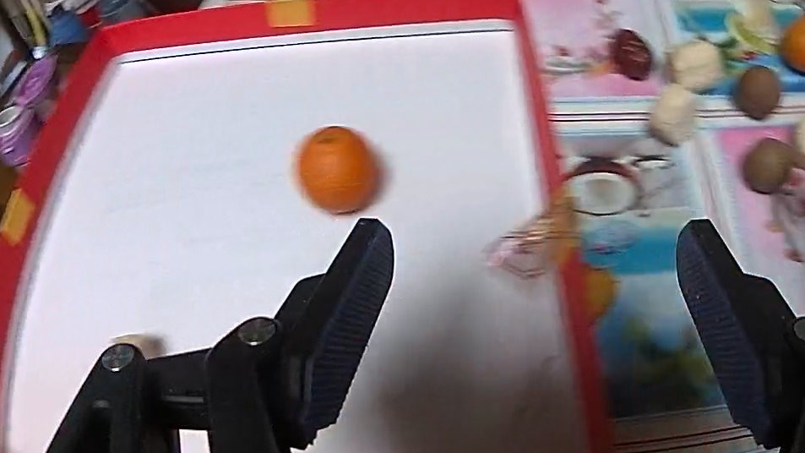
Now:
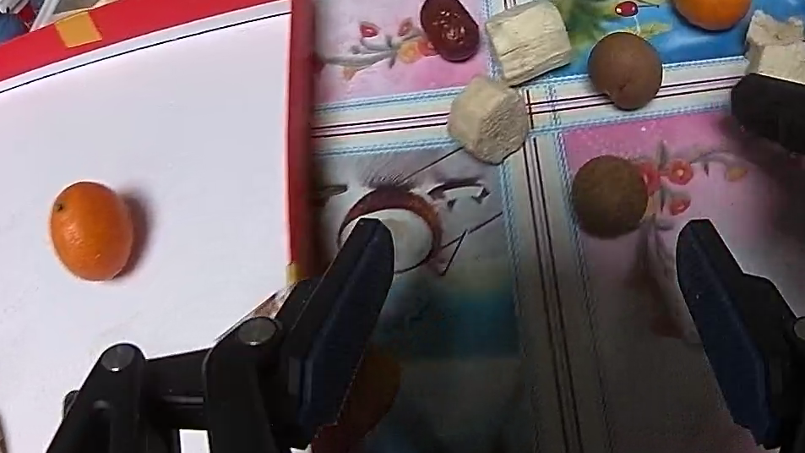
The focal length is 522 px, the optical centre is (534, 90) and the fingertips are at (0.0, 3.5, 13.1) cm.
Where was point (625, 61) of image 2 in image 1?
[761, 85]
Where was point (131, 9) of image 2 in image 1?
[348, 4]
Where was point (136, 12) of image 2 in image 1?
[353, 7]
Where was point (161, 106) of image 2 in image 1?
[385, 85]
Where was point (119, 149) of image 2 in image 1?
[341, 113]
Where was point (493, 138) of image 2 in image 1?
[683, 125]
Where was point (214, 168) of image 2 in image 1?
[450, 135]
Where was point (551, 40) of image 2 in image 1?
[713, 66]
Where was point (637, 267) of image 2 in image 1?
[774, 218]
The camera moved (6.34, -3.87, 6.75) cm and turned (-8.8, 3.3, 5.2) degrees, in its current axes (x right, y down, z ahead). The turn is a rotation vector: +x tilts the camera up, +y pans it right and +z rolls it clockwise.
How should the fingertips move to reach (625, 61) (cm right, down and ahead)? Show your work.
In image 1: (761, 85)
Lens distortion: too large to triangulate
Depth by eye ≈ 16.4 cm
Right of the camera = (x - centre x) × depth / focal length = (625 - 534) × 16.4 / 522 = 2.9 cm
Down from the camera = (y - centre y) × depth / focal length = (61 - 90) × 16.4 / 522 = -0.9 cm
Offset = (right, down, depth) - fingertips = (2.9, -0.9, 16.4) - (0.0, 3.5, 13.1) = (2.9, -4.4, 3.3) cm
Between the fingers? no
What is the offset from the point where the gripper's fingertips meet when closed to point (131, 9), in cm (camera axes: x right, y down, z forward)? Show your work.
In image 1: (348, 4)
Lens distortion: too large to triangulate
Depth by eye ≈ 17.8 cm
Right of the camera ≈ -17.9 cm
Down from the camera ≈ -3.6 cm
Offset = (right, down, depth) - fingertips = (-17.9, -3.6, 17.8) - (0.0, 3.5, 13.1) = (-17.9, -7.1, 4.7) cm
Between the fingers? no
